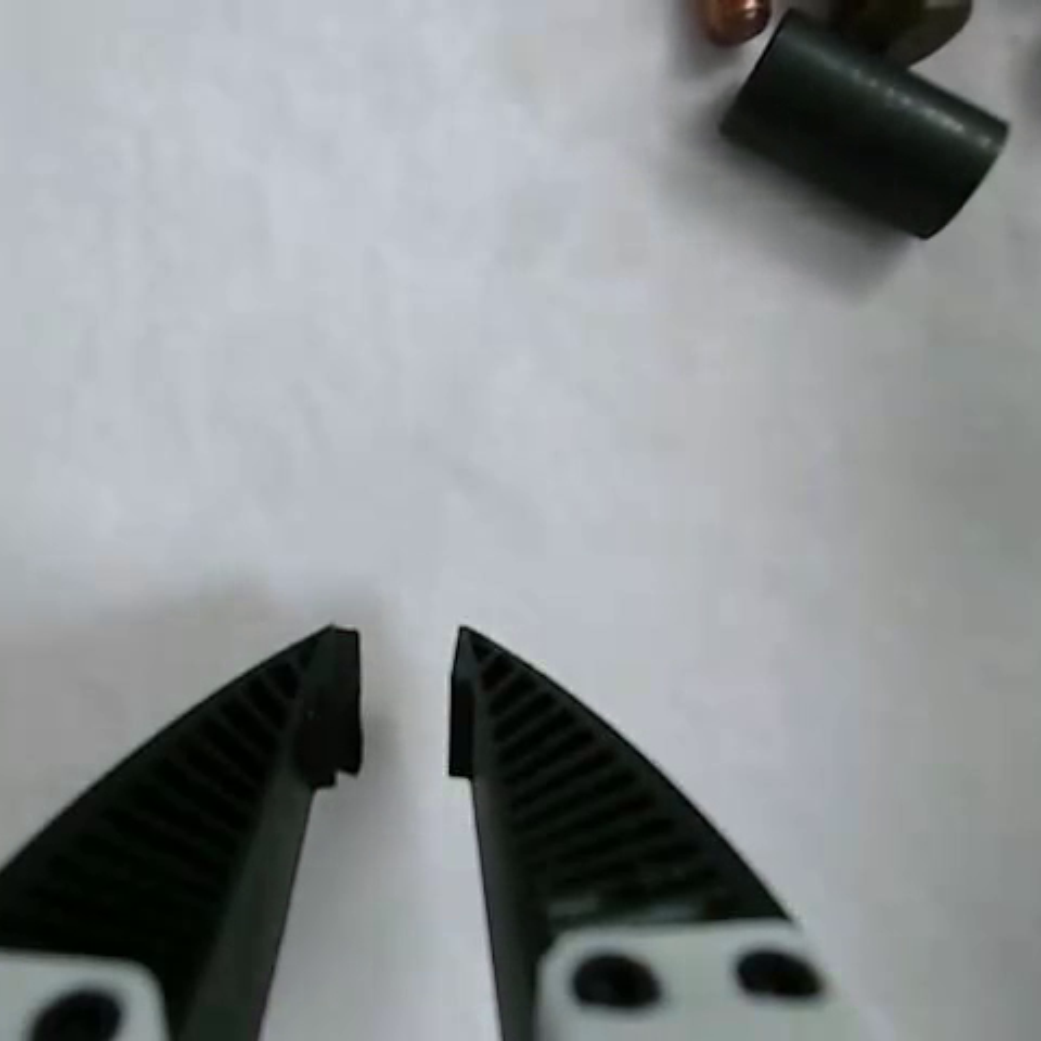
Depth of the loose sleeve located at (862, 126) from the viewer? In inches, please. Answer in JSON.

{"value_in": 5.2}

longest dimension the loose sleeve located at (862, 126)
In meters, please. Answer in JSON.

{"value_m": 0.033}

